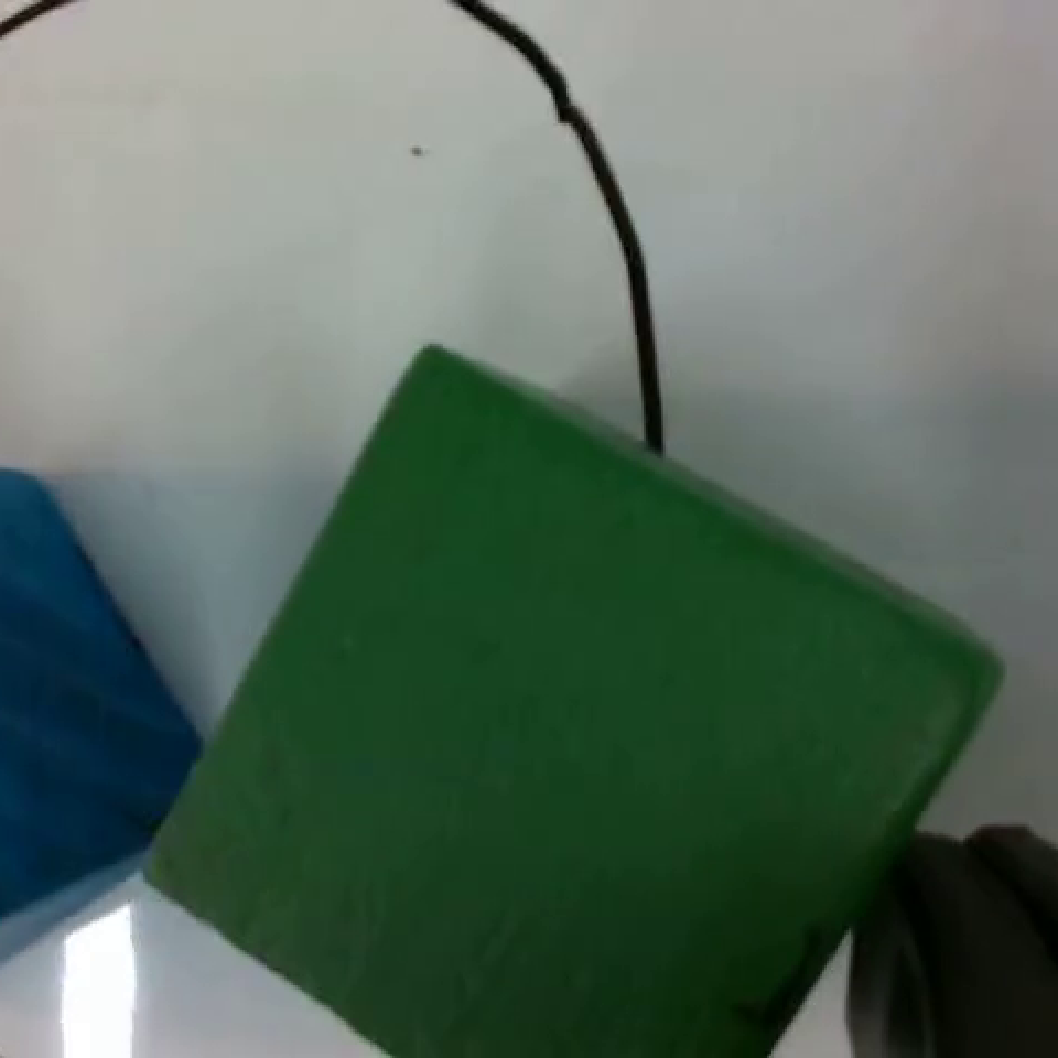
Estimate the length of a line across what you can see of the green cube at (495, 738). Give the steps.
Physical size ≈ 4.6 cm
Edges: (277, 620), (844, 929)
Size in the image = √((844 − 277)² + (929 − 620)²) = 646 px
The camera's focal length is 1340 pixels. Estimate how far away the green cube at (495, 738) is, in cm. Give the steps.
Distance = focal length × physical size ÷ size in the image = 1340 × 4.6 ÷ 646 = 9.5 cm
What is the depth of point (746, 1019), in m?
0.092
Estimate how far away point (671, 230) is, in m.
0.153
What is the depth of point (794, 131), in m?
0.149
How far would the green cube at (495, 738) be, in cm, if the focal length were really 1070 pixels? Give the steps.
Distance = focal length × physical size ÷ size in the image = 1070 × 4.6 ÷ 646 = 7.6 cm
